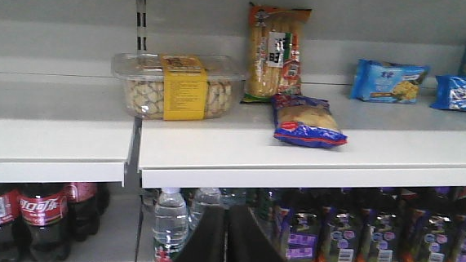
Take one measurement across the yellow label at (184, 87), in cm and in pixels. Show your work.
True size ≈ 7.2 cm
Endpoints: (164, 87), (206, 87)
Size in pixels = 206 - 164 = 42 px
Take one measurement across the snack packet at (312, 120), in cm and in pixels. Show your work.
True size ≈ 10.5 cm
Endpoints: (274, 119), (335, 122)
Size in pixels = √((335 - 274)² + (122 - 119)²) = 61 px
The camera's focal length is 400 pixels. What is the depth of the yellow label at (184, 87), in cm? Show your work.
Distance from the camera = focal length · true size / size in pixels = 400 · 7.2 / 42 = 68.6 cm
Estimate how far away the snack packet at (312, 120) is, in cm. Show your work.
Distance from the camera = focal length · true size / size in pixels = 400 · 10.5 / 61 = 68.9 cm
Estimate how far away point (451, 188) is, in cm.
82.4
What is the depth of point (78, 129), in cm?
66.3
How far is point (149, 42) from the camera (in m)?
0.866
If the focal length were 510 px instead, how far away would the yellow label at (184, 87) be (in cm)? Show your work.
Distance from the camera = focal length · true size / size in pixels = 510 · 7.2 / 42 = 87.4 cm
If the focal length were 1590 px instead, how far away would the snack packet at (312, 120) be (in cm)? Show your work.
Distance from the camera = focal length · true size / size in pixels = 1590 · 10.5 / 61 = 273.7 cm
